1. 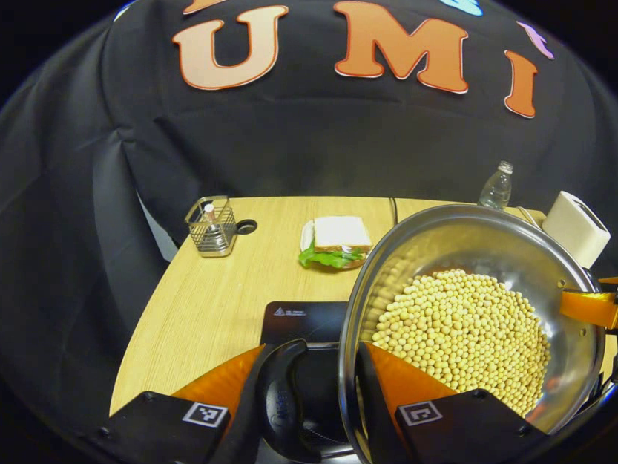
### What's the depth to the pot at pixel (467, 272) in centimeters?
Around 18.3 cm

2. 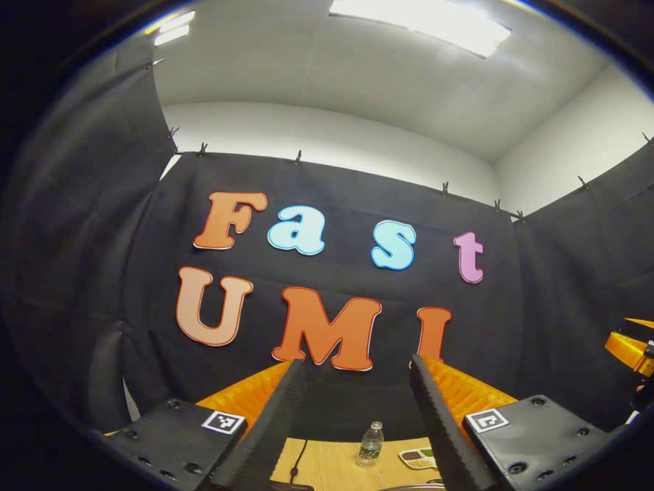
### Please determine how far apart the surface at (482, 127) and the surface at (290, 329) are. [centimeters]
Around 242.0 cm

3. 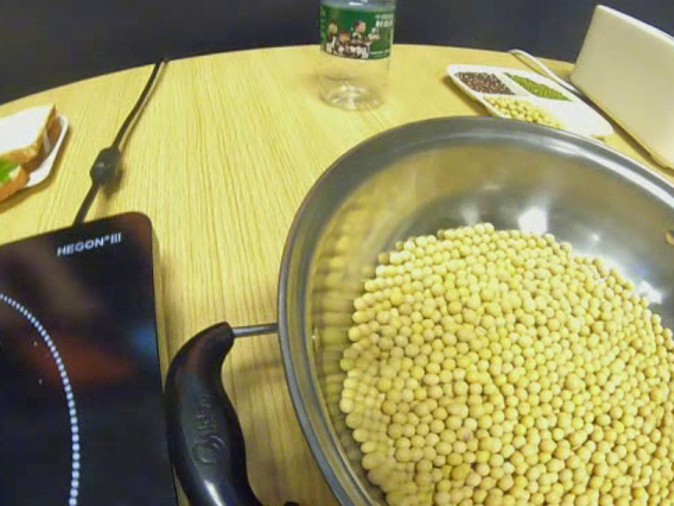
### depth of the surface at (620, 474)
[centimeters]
Around 13.8 cm

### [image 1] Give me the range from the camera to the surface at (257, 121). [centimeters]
Around 49.6 cm

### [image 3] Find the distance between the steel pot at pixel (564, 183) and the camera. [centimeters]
Around 22.3 cm

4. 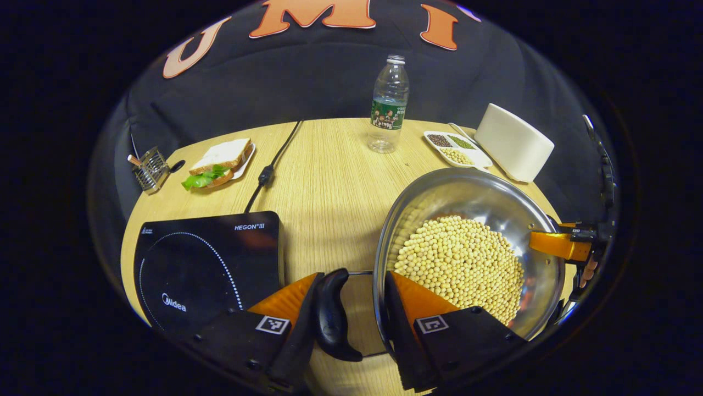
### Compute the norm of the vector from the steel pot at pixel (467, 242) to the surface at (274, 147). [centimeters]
Around 35.9 cm

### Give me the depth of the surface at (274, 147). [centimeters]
Around 29.9 cm

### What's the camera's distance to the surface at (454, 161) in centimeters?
Around 26.1 cm

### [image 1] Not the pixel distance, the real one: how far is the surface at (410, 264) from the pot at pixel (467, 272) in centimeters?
Around 7.0 cm

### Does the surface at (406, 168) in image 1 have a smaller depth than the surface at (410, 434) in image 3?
No

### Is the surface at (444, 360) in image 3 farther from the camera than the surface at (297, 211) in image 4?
No

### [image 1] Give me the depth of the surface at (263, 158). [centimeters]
Around 56.5 cm

